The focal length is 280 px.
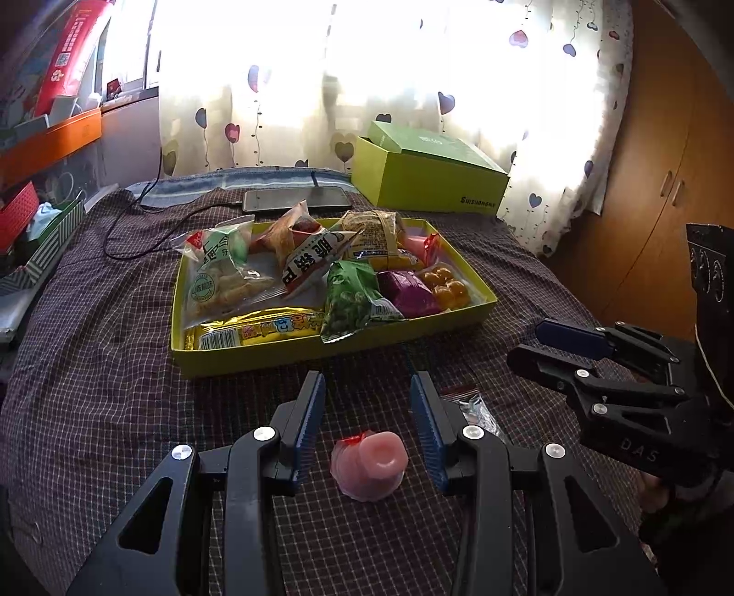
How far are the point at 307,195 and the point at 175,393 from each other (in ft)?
1.098

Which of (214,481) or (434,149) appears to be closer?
(214,481)

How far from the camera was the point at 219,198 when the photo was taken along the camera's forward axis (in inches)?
13.94

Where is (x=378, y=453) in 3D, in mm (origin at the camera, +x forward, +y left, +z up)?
(129, -7, -73)

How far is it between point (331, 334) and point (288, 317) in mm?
39

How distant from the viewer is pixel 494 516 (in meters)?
0.044

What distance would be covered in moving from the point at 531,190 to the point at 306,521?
957 mm

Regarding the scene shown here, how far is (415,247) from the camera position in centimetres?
29.7

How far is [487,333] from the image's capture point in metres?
0.264

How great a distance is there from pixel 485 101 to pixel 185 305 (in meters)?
0.791

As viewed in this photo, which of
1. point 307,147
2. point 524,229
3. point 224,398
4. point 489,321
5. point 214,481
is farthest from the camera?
point 524,229

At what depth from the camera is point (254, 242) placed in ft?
0.765

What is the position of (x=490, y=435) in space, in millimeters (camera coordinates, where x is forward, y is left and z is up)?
(73, -38, -38)

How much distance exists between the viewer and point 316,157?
0.560 meters

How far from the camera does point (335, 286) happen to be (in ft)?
0.643

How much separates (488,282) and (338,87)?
0.532 meters

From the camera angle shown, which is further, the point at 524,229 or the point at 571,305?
the point at 524,229

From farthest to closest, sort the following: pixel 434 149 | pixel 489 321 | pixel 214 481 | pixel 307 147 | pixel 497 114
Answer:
pixel 497 114 > pixel 307 147 > pixel 434 149 > pixel 489 321 > pixel 214 481

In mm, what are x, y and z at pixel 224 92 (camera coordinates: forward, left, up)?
(405, 295, 450)

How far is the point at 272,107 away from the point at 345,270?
0.461m

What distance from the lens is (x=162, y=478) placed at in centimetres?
5.0

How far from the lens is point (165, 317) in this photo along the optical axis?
0.674ft

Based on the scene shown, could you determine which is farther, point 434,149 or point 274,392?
point 434,149
